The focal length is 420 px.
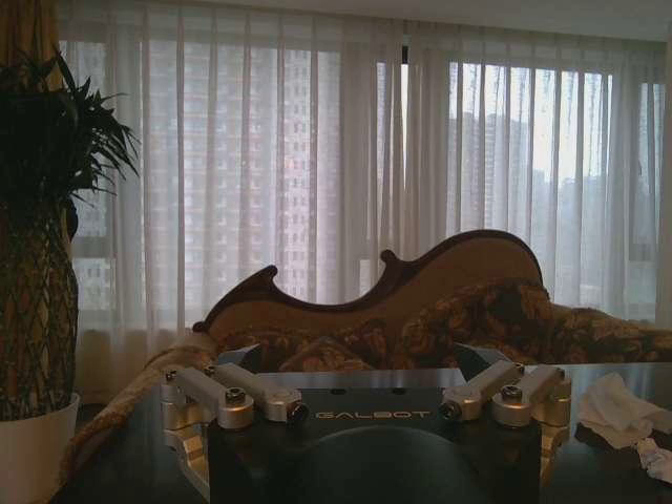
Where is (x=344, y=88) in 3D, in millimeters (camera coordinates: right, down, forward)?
(47, -1017, 2481)

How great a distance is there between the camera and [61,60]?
1.615 meters

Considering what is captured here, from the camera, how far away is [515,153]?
2.683 meters

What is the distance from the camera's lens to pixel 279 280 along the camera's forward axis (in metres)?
2.454

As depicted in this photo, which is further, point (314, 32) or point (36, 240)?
point (314, 32)

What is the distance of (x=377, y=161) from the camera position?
254.1 cm

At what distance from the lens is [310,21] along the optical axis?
7.988ft

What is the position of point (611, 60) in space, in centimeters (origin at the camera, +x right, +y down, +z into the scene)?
(183.8, -132.3, 274.3)

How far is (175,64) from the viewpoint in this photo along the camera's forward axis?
7.681 feet

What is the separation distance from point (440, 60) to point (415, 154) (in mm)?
622

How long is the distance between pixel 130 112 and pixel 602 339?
2.555 meters

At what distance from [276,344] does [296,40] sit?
1.811m

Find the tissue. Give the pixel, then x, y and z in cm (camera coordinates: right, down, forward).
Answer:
(620, 411), at (34.1, 18.5, 49.4)

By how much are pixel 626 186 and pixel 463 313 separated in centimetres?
193.0

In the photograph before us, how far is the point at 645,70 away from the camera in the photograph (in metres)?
2.783

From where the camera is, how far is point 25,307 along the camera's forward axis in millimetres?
1586

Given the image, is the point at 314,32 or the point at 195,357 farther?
the point at 314,32

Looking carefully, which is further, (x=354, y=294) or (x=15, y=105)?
(x=354, y=294)
